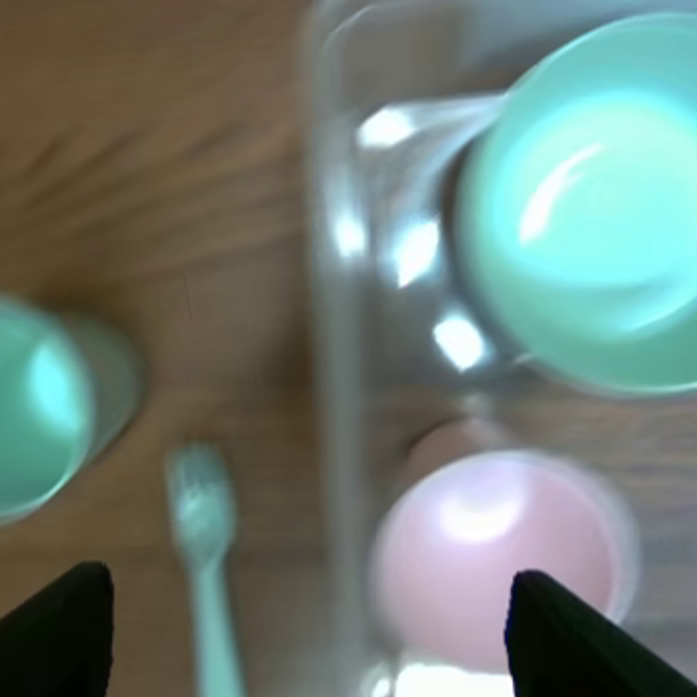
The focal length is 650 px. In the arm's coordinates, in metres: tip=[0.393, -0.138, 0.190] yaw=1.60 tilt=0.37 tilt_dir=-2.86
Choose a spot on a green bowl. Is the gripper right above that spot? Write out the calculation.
Green bowl: at (665, 211)
Spot straight below the gripper: (356, 396)
Error right in the picture ≈ 0.118 m
Error up in the picture ≈ 0.080 m
Picture right, in the arm's axes = (cos(yaw), sin(yaw)) = (cos(1.60), sin(1.60)) = (-0.029, 1.000)
Picture up, in the arm's axes = (-sin(yaw), cos(yaw)) = (-1.000, -0.029)
Move = error right × picture right + error up × picture up = 0.118 × (-0.029, 1.000) + 0.080 × (-1.000, -0.029) = (-0.083, 0.116) m
Target = tip + move = (0.393, -0.138) + (-0.083, 0.116) = (0.310, -0.022) m
Distance to move = √((-0.083)² + 0.116²) = 0.143 m
Lined up (within 0.02 m)? 0.143 ≥ 0.02, so no
